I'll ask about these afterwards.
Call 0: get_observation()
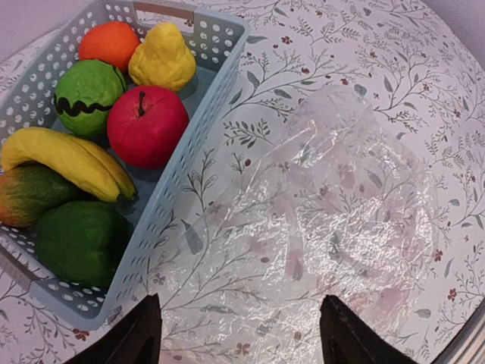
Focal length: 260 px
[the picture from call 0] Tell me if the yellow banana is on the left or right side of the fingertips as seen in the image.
left

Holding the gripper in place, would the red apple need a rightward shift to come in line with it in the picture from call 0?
Yes.

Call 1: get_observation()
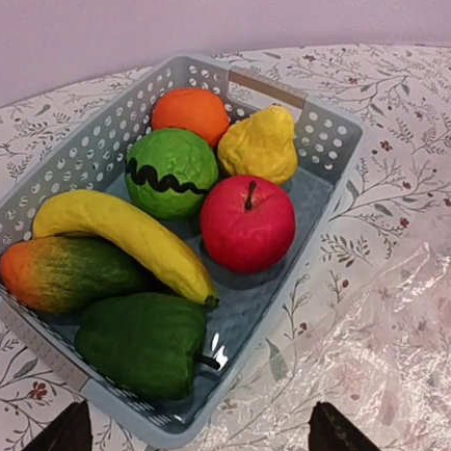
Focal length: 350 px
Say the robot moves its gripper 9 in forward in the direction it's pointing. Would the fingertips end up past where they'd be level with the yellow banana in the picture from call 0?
Yes.

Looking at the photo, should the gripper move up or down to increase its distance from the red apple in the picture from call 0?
down

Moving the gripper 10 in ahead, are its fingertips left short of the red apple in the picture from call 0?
No.

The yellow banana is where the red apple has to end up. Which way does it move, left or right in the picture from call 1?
left

